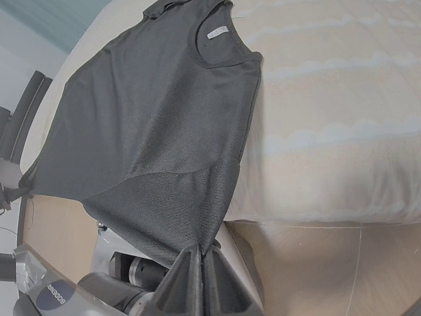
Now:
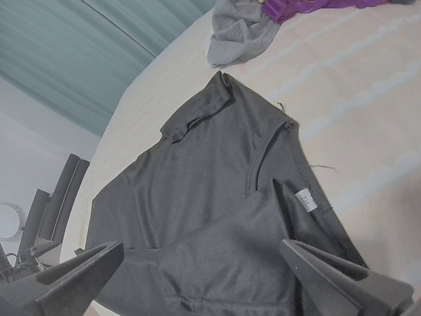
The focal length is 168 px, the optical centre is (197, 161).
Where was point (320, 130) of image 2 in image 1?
[244, 9]
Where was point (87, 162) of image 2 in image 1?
[50, 79]
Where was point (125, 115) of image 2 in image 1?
[105, 22]
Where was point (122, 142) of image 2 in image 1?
[100, 39]
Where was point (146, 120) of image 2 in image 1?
[127, 19]
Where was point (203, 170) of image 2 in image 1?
[167, 31]
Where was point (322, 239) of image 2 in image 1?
[227, 44]
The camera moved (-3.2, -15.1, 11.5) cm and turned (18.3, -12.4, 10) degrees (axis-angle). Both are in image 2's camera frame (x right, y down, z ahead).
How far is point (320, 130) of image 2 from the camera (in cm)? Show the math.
In image 1: (244, 9)
Lens distortion: too large to triangulate
Depth: about 14.1 cm
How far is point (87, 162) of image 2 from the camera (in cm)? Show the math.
In image 1: (50, 79)
Lens distortion: too large to triangulate
Depth: about 219.7 cm
